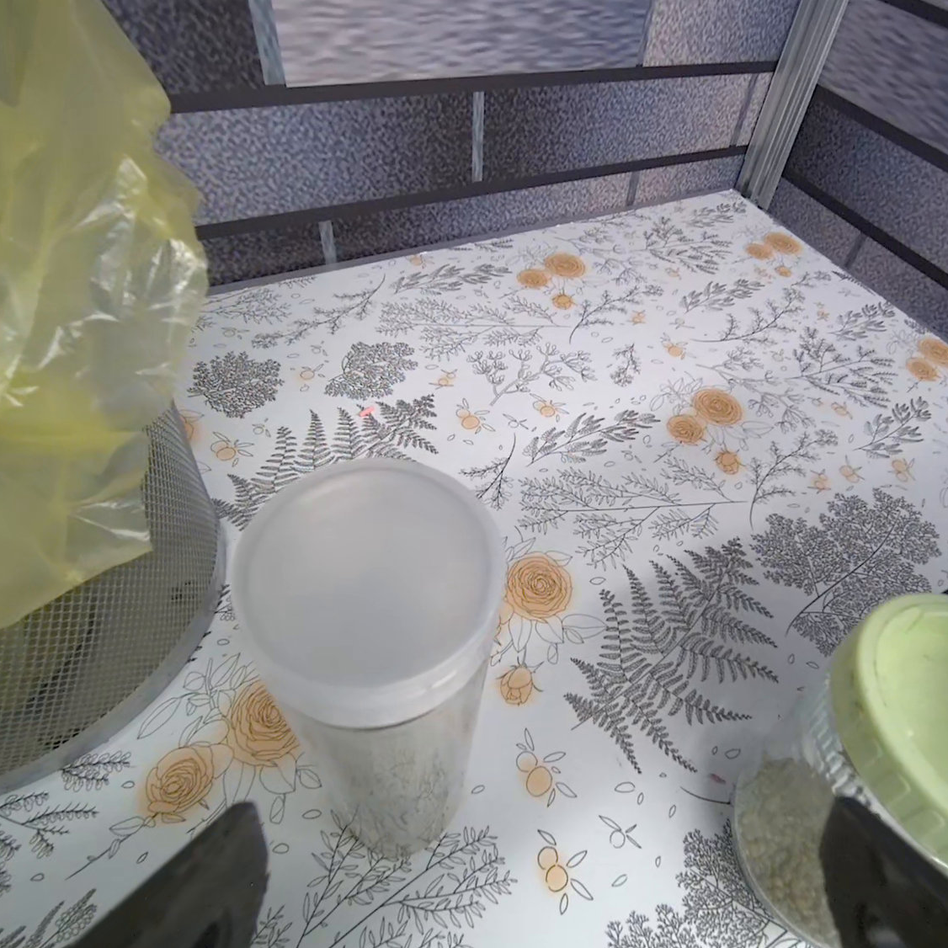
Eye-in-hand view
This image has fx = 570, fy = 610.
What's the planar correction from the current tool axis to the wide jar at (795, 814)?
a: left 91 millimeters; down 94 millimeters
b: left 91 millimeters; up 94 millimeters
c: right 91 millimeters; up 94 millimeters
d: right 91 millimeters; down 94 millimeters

d

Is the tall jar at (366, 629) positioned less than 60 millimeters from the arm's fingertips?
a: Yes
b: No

a

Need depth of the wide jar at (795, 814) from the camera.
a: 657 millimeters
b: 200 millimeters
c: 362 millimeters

b

